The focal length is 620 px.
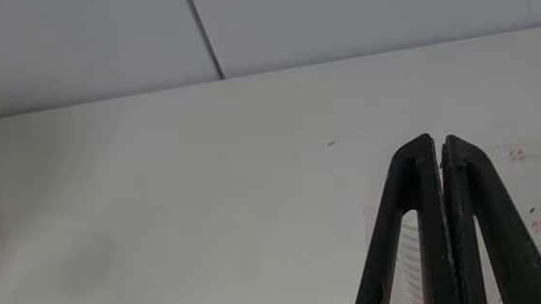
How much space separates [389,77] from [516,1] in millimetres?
98

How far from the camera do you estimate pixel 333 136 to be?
379mm

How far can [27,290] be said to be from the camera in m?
0.36

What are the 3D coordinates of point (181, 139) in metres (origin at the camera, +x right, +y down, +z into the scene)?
(-0.054, -0.008, 0.414)

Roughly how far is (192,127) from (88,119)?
0.08 metres

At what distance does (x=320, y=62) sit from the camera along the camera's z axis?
436mm

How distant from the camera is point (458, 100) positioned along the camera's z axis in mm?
371

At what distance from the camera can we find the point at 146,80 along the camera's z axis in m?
0.46

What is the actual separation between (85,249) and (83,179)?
0.06 metres

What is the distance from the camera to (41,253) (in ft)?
1.23

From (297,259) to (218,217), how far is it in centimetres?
5.9

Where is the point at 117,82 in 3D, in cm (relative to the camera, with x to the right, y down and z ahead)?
(-10.2, -4.7, 45.7)

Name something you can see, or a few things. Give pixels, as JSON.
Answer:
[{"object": "red test tube", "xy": [407, 289]}]

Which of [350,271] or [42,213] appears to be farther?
[42,213]

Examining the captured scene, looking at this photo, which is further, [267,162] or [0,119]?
[0,119]

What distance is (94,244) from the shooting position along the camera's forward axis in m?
0.37

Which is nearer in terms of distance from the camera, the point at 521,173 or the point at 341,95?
the point at 521,173

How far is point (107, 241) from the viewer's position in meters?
0.37
